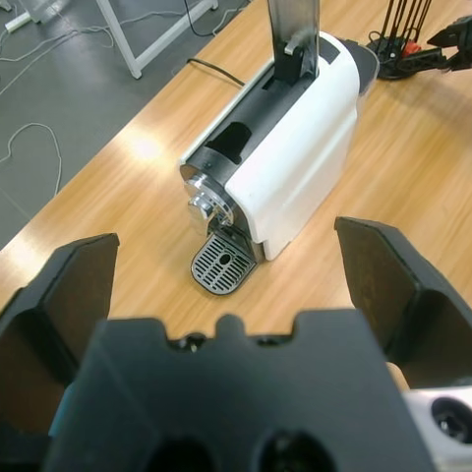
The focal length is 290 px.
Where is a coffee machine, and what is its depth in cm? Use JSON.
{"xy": [285, 162], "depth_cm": 27.7}
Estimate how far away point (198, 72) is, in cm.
61.0
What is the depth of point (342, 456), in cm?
3.8
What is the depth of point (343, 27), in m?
0.584
